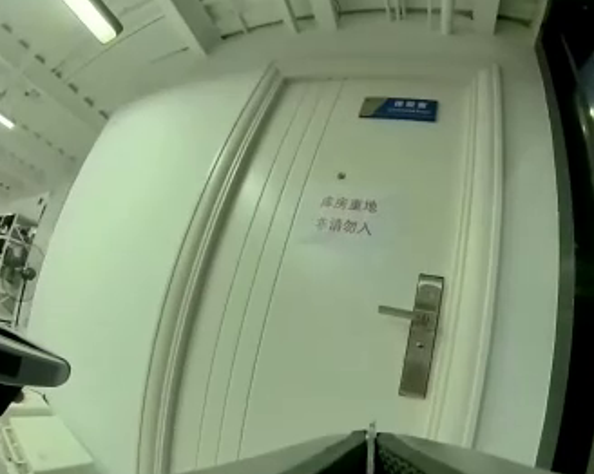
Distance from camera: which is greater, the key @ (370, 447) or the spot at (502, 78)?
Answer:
the spot at (502, 78)
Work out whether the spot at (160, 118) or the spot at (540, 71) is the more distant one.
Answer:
the spot at (160, 118)
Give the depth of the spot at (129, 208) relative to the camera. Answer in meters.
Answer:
1.303 m
